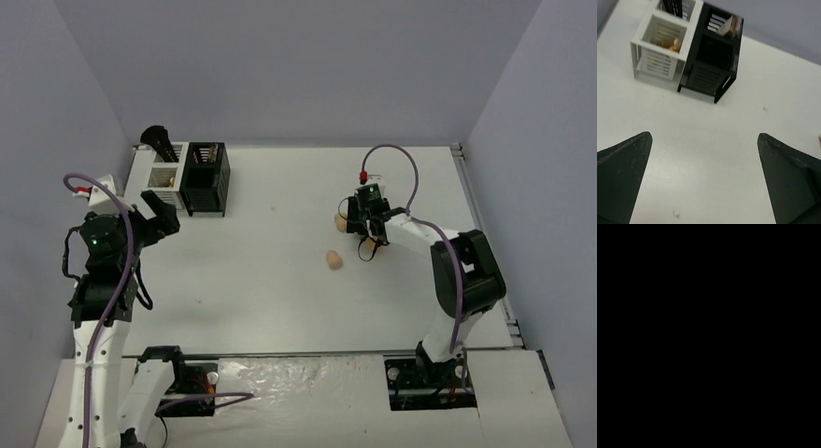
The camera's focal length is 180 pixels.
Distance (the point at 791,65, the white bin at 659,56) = 47 centimeters.
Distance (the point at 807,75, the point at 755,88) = 23 centimeters.
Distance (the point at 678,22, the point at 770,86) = 33 centimeters.
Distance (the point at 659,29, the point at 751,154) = 37 centimeters.
